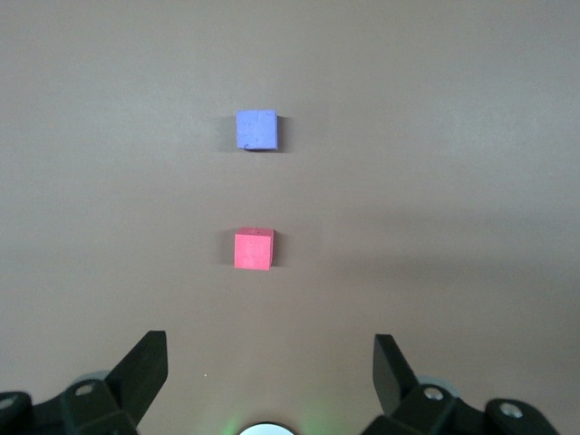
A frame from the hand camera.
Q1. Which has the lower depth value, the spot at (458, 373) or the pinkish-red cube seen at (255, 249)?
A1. The closer one is the pinkish-red cube seen at (255, 249).

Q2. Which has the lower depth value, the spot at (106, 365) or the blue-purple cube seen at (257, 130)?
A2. The closer one is the blue-purple cube seen at (257, 130).

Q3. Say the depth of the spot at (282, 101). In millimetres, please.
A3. Its depth is about 604 mm.

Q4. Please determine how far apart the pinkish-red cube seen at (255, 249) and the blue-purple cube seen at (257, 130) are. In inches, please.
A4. I get 8 in.

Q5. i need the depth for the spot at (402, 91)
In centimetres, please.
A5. I'd say 60 cm.

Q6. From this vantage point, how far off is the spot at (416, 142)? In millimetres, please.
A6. Around 610 mm.

